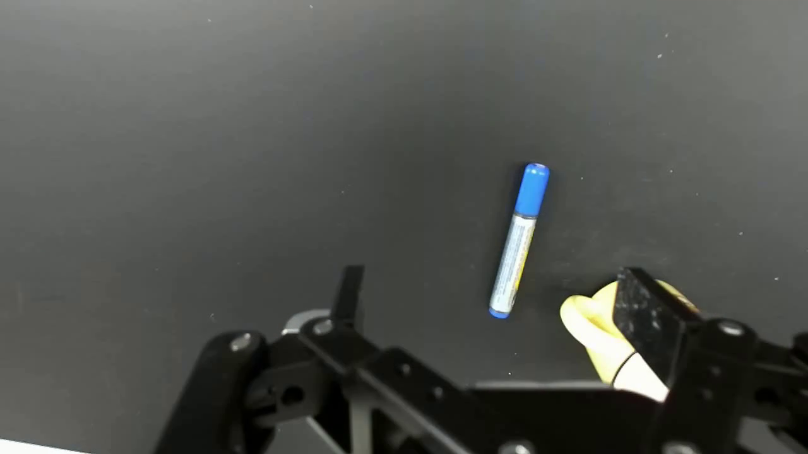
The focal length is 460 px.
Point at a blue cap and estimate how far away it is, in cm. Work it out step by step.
Location: (537, 172)
Opposite edges: (525, 216), (539, 164)
Size in pixels = √((539 - 525)² + (216 - 164)²) = 54 px
True size ≈ 4.0 cm
Depth = focal length × true size / size in pixels = 460 × 4.0 / 54 = 34.1 cm
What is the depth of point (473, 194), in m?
0.36
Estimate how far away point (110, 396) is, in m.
0.45
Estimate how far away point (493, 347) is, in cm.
41.4
